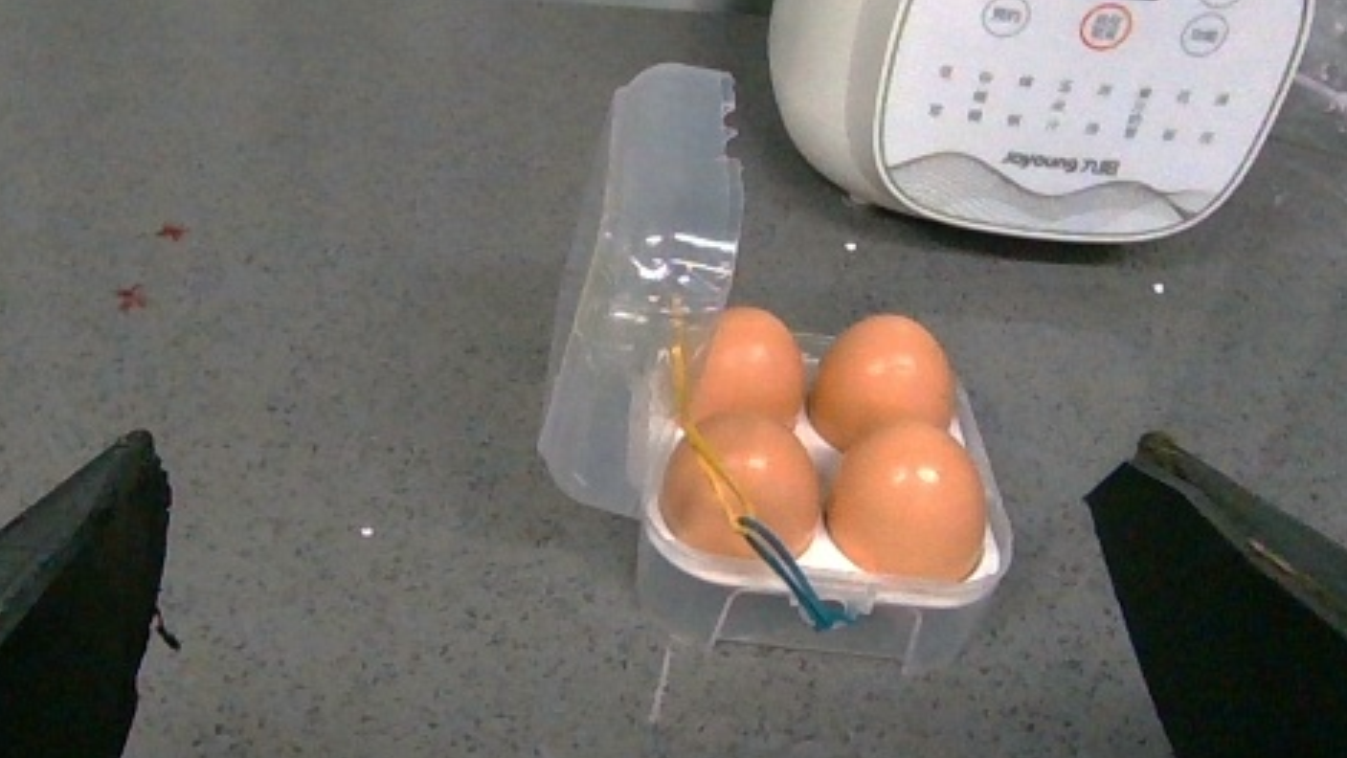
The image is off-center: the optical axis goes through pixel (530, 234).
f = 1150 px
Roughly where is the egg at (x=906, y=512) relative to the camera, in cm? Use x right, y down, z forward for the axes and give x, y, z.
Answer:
9.5, 7.0, 28.8
